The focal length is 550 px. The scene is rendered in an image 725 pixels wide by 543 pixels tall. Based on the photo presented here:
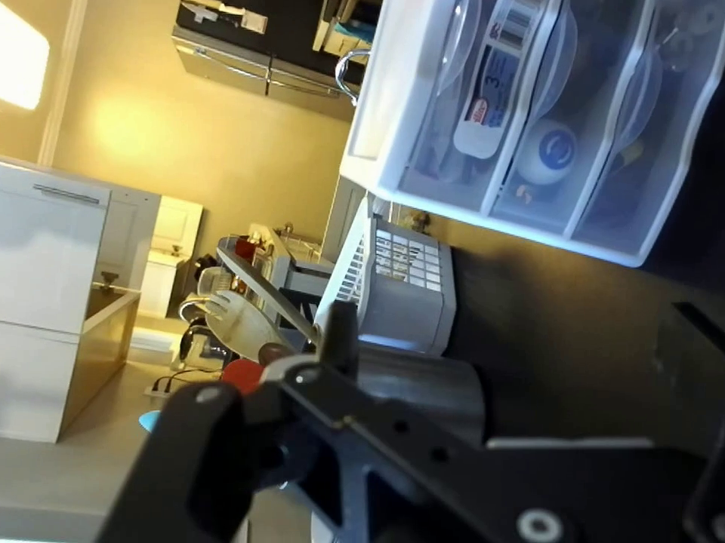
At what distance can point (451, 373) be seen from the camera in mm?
510

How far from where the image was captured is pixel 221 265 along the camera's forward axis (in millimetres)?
3205

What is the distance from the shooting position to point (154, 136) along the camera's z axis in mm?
3759

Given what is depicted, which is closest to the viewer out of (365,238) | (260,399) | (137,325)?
(260,399)

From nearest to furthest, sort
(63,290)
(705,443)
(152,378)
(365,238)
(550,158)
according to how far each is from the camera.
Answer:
1. (705,443)
2. (550,158)
3. (365,238)
4. (63,290)
5. (152,378)

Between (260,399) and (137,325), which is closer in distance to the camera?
(260,399)

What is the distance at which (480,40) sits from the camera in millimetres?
281

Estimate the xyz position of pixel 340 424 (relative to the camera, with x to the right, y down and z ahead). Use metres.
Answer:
(-0.004, 0.026, 0.095)

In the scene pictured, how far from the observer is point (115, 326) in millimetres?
2268

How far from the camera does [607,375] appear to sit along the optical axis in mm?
331

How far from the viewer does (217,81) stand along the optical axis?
12.495 feet

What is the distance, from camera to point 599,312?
14.00 inches

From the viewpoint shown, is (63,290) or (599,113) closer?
(599,113)

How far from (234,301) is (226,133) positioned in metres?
3.479

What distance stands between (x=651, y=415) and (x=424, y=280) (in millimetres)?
356

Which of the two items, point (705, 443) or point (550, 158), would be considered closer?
point (705, 443)

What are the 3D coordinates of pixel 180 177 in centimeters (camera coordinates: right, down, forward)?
(-120.6, -62.7, 380.8)

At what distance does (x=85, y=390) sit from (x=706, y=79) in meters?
1.994

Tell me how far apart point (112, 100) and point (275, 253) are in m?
2.502

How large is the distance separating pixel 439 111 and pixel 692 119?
143 mm

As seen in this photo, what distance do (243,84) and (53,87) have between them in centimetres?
113.5

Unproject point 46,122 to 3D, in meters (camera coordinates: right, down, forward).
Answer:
(-1.960, -0.931, 3.637)

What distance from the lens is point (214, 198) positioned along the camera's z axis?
151.74 inches
